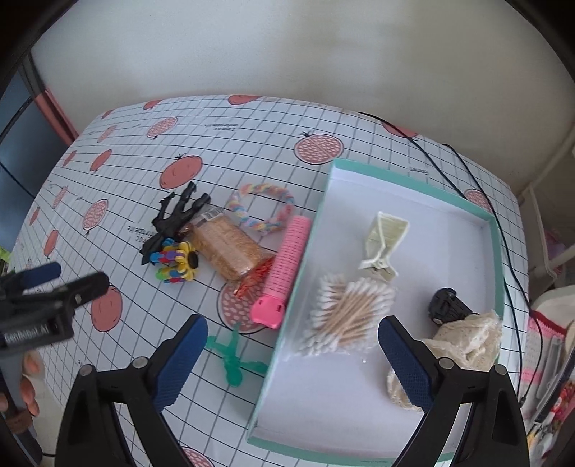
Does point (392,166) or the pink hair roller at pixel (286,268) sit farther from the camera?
Point (392,166)
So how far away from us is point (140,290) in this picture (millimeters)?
212 mm
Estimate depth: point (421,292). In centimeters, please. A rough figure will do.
20 cm
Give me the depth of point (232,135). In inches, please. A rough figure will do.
12 in
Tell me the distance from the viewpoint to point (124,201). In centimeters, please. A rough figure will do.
27 cm
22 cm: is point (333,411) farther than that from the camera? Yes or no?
No
